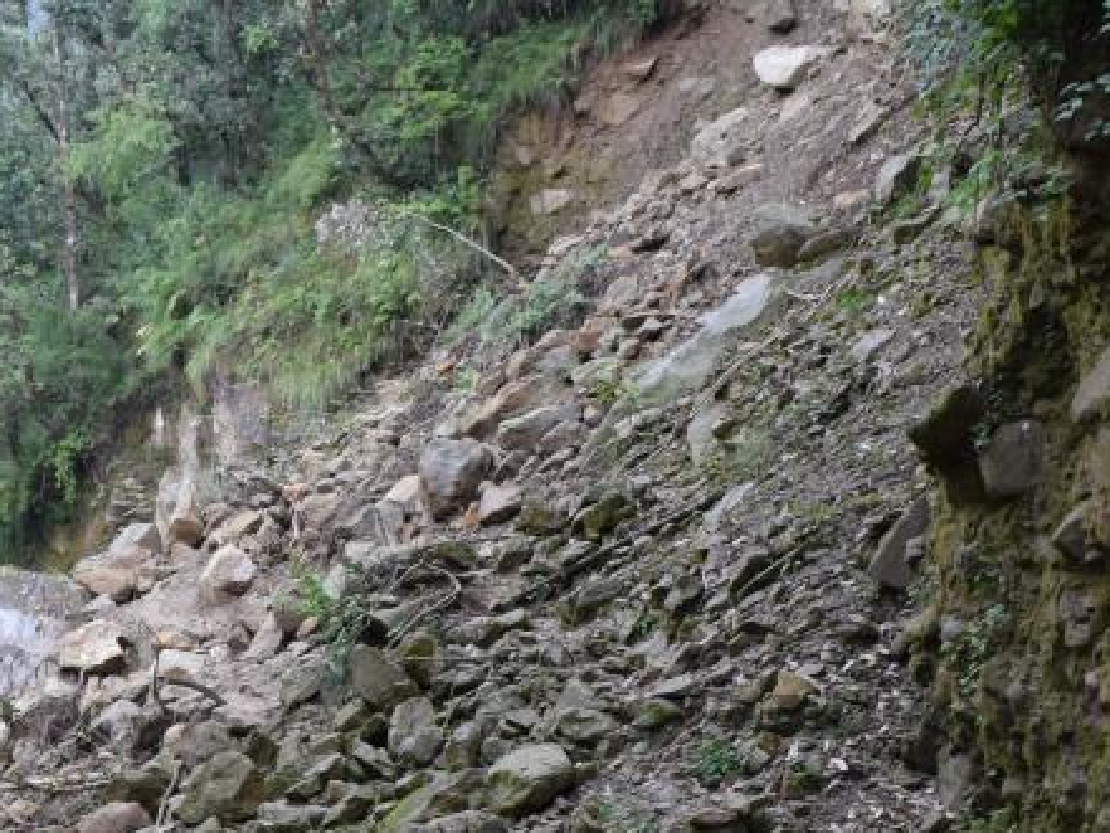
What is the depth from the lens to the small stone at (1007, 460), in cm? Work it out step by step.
Opposite edges: (1010, 422), (1010, 498)
Actual size across the view ~ 23.3 cm
Apparent size = 498 - 422 = 76 px
Focal length ~ 1530 px
Distance from the camera = focal length * actual size / apparent size = 1530 * 23.3 / 76 = 469.1 cm
